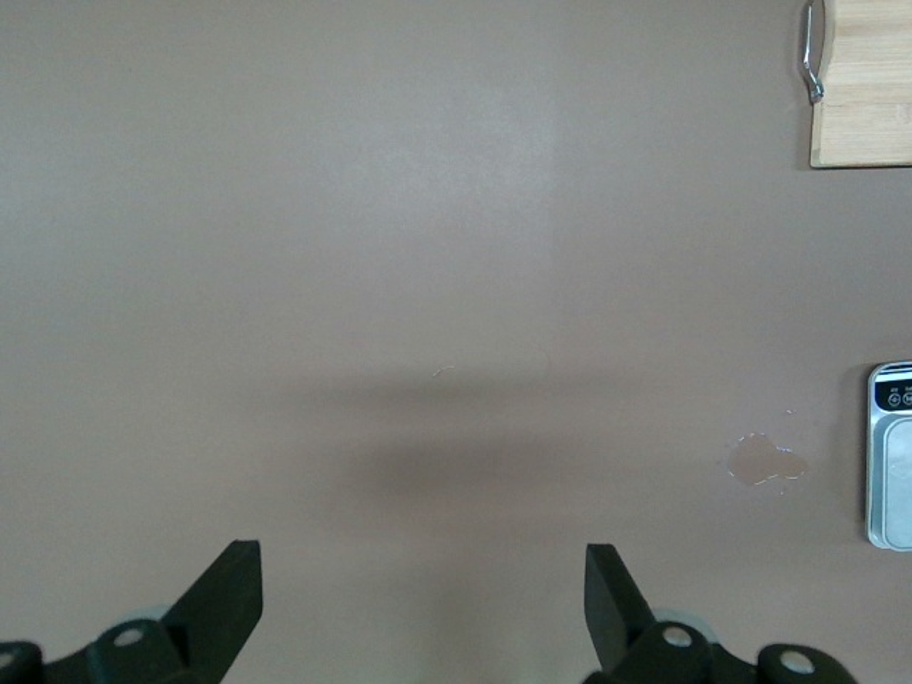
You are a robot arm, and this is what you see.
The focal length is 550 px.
> Could you tell me how long the stain at (758, 462) is in the real world?
7.0 cm
> Hey, how wide's the stain at (758, 462)?
4.6 cm
> What's the distance from my viewpoint to the stain at (758, 462)?
59.4 cm
